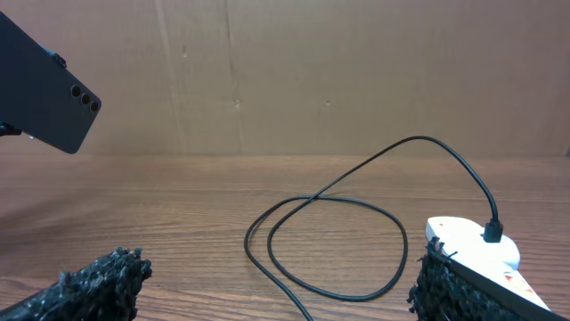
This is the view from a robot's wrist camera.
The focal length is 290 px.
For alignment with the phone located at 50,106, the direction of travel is left.
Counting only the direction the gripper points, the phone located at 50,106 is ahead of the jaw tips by 8.5 inches.
